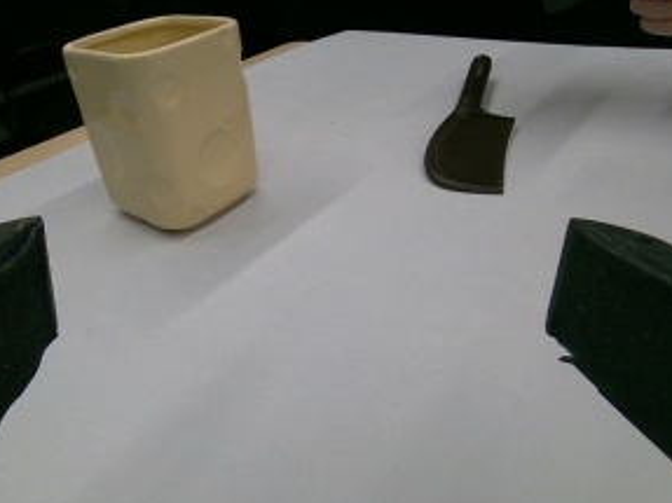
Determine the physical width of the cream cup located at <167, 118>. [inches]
3.9
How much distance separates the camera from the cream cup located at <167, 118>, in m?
0.272
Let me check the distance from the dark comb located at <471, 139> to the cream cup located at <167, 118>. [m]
0.219
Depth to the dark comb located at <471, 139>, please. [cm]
36.2
